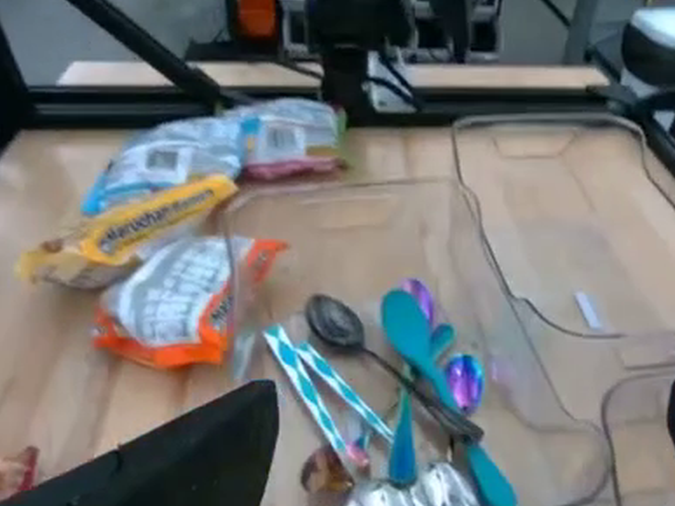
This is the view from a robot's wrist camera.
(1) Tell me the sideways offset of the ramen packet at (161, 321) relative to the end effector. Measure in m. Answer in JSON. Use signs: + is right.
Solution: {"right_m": -0.181}
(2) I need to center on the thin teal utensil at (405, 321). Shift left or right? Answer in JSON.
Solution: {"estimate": "left"}
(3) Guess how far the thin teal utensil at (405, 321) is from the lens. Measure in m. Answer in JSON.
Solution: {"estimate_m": 0.418}
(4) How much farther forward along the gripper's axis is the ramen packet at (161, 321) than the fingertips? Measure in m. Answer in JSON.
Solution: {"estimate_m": 0.254}
